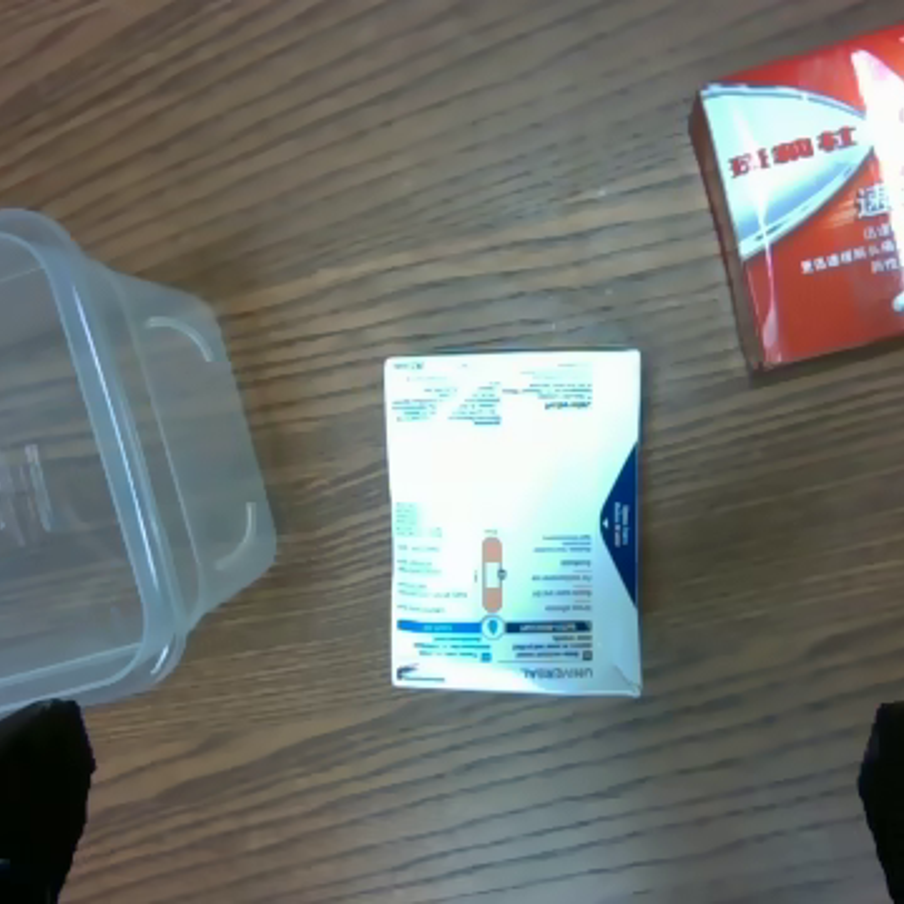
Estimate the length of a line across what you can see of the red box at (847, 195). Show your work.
Actual span ~ 8.6 cm
Edge pixels: (814, 54), (882, 340)
Apparent span = sqrt((882 - 814)**2 + (340 - 54)**2) = 294 px
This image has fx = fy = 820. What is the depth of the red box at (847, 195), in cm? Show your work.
Distance from the camera = focal length * actual span / apparent span = 820 * 8.6 / 294 = 24.0 cm
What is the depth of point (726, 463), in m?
0.28
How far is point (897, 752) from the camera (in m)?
0.09
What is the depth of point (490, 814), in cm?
30.3
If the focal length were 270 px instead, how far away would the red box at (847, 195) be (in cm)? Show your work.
Distance from the camera = focal length * actual span / apparent span = 270 * 8.6 / 294 = 7.9 cm
